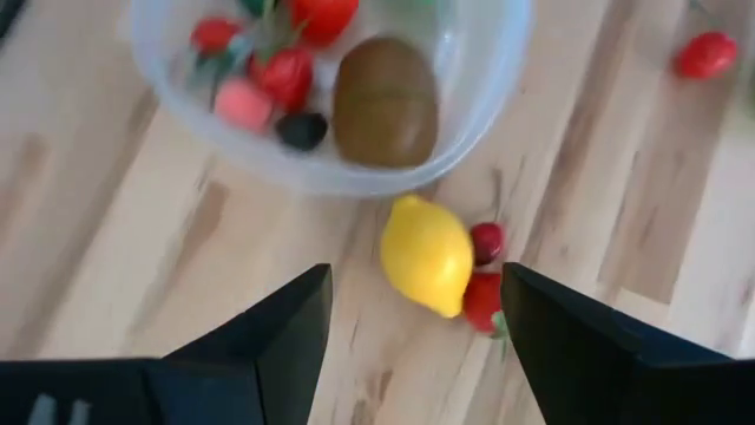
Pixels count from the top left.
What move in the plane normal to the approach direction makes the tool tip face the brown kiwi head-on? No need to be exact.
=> Left by 1 centimeter; up by 4 centimeters.
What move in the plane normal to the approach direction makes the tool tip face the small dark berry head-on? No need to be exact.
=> Left by 5 centimeters; up by 3 centimeters.
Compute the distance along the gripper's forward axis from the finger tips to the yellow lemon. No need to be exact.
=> About 6 centimeters.
